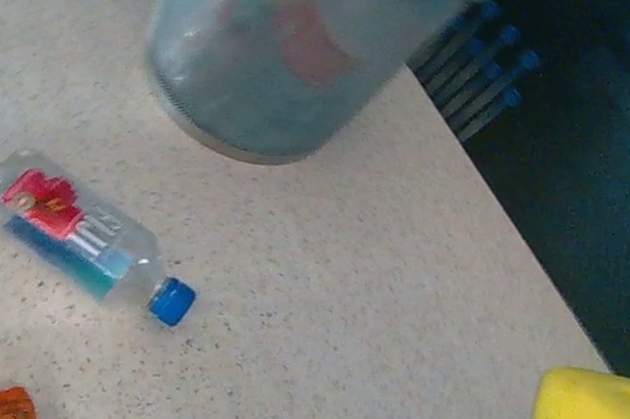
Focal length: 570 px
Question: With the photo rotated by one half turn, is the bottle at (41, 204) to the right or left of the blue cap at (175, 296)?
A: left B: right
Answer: B

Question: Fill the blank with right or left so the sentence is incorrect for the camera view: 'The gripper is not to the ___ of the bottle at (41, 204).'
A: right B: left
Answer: A

